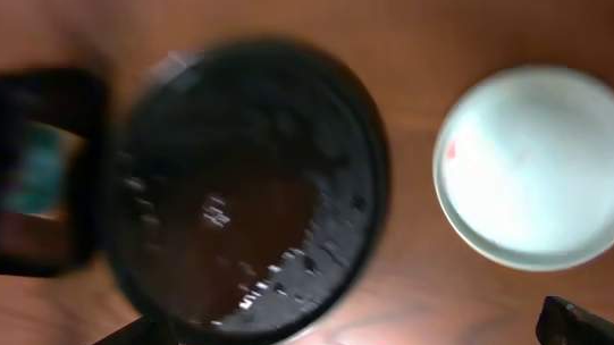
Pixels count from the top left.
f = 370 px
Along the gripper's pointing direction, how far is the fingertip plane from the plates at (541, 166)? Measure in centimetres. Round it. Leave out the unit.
27
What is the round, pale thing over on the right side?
A white plate or shallow bowl
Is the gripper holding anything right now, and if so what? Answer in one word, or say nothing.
Nothing
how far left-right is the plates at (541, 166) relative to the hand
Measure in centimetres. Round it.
right: 19
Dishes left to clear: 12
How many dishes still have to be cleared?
12 dishes
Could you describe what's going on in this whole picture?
A blurry view looks down on a brown surface with a big dark round dish, which has light patches on it, and a smaller white round dish to its right. A black object with a bit of teal showing inside it is at the left edge. Dark shapes, probably the gripper's tips, poke in along the bottom.
